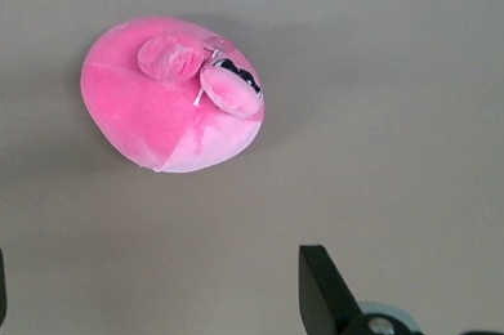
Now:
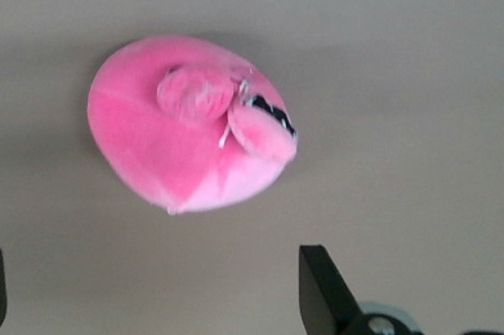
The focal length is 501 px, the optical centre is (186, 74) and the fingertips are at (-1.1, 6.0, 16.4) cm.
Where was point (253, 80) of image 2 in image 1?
[224, 49]
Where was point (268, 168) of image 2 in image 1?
[241, 127]
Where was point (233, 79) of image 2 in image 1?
[207, 48]
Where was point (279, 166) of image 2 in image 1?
[252, 127]
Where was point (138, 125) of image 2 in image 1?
[124, 91]
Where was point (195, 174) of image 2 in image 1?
[174, 132]
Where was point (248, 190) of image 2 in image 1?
[224, 148]
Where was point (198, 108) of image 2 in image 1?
[171, 66]
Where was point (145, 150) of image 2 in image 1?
[130, 112]
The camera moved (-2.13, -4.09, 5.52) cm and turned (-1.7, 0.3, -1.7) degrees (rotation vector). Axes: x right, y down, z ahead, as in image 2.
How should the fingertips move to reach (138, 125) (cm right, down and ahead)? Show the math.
Match in image 1: (124, 91)
Lens distortion: small
With the camera's turn undone = (124, 91) rotated by (1.7, -0.3, 1.7) degrees = (121, 74)
Disparity in y = 74 − 125 = -51 px
Pixels from centre = 74 − 74 = 0 px
Depth = (focal length × move down − pixels from centre × move ahead) / disparity = (501 × (-4.09) − 0 × 5.52) / (-51) = (-2049.09 − 0) / (-51) = -2049.09 / (-51) = 40.2 cm
Right of the camera = (x − centre x) × depth / focal length = (138 − 186) × 40.2 / 501 = -3.9 cm
Down from the camera = (y − centre y) × depth / focal length = (125 − 74) × 40.2 / 501 = 4.1 cm
From the fingertips = (right, down, depth) − fingertips = (-3.9, 4.1, 40.2) − (-1.1, 6.0, 16.4) = (-2.8, -1.9, 23.8) cm
Between the fingers? no
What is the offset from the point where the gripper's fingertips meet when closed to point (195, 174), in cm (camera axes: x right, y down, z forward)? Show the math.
Match in image 1: (174, 132)
Lens distortion: small
With the camera's turn undone = (174, 132) rotated by (1.7, -0.3, 1.7) degrees = (170, 117)
Disparity in y = 117 − 174 = -57 px
Pixels from centre = 117 − 74 = 43 px
Depth = (focal length × move down − pixels from centre × move ahead) / disparity = (501 × (-4.09) − 43 × 5.52) / (-57) = (-2049.09 − 237.36) / (-57) = -2286.45 / (-57) = 40.1 cm
Right of the camera = (x − centre x) × depth / focal length = (195 − 186) × 40.1 / 501 = 0.7 cm
Down from the camera = (y − centre y) × depth / focal length = (174 − 74) × 40.1 / 501 = 8.0 cm
From the fingertips = (right, down, depth) − fingertips = (0.7, 8.0, 40.1) − (-1.1, 6.0, 16.4) = (1.8, 2.0, 23.7) cm
Between the fingers? no
